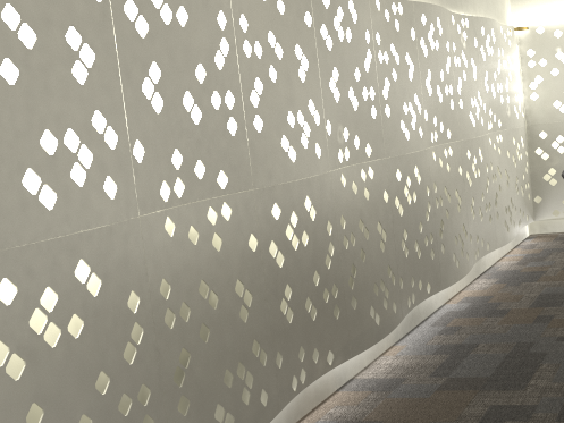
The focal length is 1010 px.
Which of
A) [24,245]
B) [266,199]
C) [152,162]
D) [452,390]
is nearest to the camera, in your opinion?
[24,245]

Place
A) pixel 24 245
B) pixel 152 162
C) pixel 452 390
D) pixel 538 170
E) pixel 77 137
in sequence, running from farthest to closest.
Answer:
pixel 538 170 > pixel 452 390 > pixel 152 162 > pixel 77 137 > pixel 24 245

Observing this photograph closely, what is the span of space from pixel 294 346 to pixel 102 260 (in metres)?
1.04

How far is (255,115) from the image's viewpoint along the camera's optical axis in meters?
2.91

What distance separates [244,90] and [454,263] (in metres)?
2.15

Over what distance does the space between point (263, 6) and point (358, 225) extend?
3.09 feet

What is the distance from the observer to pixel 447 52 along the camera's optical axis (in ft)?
16.1

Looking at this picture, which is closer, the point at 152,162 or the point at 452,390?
the point at 152,162

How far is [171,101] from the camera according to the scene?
2504mm

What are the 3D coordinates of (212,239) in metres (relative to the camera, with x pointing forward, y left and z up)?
(2.76, 0.19, -0.08)

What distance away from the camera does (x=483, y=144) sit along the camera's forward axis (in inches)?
214

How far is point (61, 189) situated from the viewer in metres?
2.05

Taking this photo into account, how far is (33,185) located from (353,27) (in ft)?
6.10

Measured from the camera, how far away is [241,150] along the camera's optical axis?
9.25 ft

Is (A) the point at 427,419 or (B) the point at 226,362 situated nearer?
(B) the point at 226,362

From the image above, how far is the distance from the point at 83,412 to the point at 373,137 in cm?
204

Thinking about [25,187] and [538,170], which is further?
[538,170]

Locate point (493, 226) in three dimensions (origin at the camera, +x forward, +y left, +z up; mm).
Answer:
(5570, -1183, -82)

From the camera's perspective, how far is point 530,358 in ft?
11.7

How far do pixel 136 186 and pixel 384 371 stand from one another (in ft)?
5.33

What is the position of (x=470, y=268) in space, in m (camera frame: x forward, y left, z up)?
(5.00, -0.95, -0.28)

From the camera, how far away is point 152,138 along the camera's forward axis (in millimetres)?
2416

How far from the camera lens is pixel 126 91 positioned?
7.61 feet
